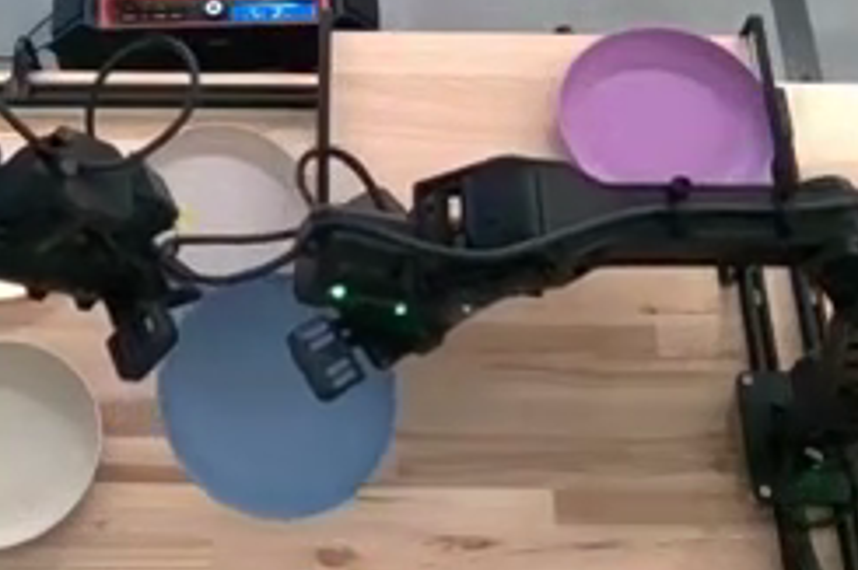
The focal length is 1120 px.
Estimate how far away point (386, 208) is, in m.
0.795
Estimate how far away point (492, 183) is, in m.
0.648
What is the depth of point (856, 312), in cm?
67.3
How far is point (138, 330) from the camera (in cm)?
76.7
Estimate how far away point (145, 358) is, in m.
0.770
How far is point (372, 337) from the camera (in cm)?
79.1
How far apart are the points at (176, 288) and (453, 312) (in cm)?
22.8
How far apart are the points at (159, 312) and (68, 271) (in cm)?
7.0
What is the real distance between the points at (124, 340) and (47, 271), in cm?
7.1
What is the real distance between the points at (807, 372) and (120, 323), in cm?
56.0
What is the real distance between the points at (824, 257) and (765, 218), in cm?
4.0
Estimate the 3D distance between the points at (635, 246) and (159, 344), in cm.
31.9
